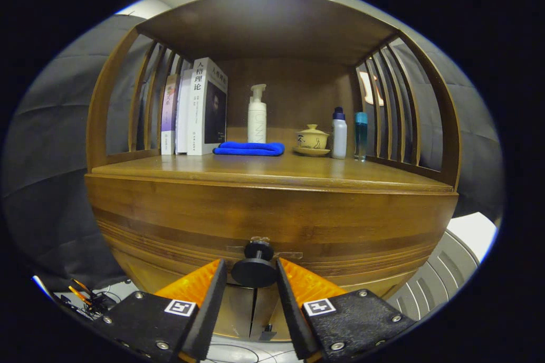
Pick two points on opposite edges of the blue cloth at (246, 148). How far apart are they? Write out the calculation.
Actual size: about 14.0 cm
Edge pixels: (217, 148), (284, 149)
Apparent size = sqrt((284 - 217)^2 + (149 - 148)^2) = 67 px
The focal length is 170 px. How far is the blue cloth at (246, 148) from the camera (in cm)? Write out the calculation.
Depth = focal length * actual size / apparent size = 170 * 14.0 / 67 = 35.5 cm
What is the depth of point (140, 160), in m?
0.265
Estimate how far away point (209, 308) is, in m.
0.068
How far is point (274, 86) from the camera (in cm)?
42.8
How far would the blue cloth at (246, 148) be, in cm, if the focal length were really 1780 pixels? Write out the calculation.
Depth = focal length * actual size / apparent size = 1780 * 14.0 / 67 = 371.9 cm
